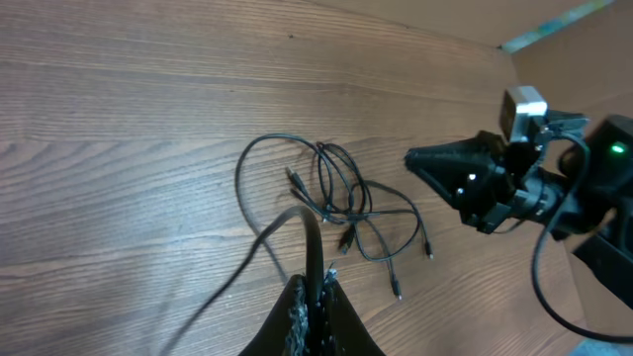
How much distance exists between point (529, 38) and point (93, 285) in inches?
43.52

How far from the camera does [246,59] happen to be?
485 millimetres

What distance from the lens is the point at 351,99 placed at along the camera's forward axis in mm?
577

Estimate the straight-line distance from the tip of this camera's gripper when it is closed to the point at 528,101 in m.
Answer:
0.284

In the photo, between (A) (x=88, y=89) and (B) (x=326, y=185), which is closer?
(A) (x=88, y=89)

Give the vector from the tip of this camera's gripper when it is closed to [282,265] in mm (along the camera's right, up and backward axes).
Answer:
(-48, -87, -350)

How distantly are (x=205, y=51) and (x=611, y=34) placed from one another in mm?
922

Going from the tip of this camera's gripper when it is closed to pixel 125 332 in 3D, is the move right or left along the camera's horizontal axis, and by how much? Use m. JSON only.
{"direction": "left", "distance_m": 0.204}

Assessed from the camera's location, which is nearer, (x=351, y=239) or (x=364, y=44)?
(x=351, y=239)

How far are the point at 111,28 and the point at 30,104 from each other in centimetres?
13.2

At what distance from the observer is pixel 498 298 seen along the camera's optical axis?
26.59 inches

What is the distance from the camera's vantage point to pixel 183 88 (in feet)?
1.396

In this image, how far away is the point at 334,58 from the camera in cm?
57.8

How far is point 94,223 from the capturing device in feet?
1.132

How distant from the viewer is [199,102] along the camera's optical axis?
1.419 feet

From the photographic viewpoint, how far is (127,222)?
36.1 cm

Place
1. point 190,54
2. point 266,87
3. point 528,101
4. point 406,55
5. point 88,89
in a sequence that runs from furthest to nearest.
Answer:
1. point 406,55
2. point 266,87
3. point 190,54
4. point 88,89
5. point 528,101

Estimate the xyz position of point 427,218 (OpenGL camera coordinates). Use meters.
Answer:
(0.211, -0.076, -0.615)

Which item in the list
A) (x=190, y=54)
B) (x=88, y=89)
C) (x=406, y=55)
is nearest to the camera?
(x=88, y=89)

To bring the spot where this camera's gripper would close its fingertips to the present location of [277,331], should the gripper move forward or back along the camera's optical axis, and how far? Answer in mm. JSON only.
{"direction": "back", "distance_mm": 34}

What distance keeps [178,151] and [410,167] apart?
283 millimetres

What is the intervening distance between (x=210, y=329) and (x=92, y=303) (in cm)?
12.8

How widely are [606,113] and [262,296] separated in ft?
2.986

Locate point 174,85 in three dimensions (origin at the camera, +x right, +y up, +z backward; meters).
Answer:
(-0.188, 0.122, -0.420)

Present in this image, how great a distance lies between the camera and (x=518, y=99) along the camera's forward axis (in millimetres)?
289

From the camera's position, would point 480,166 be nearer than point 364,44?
Yes

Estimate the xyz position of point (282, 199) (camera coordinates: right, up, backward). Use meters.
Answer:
(-0.051, -0.030, -0.466)
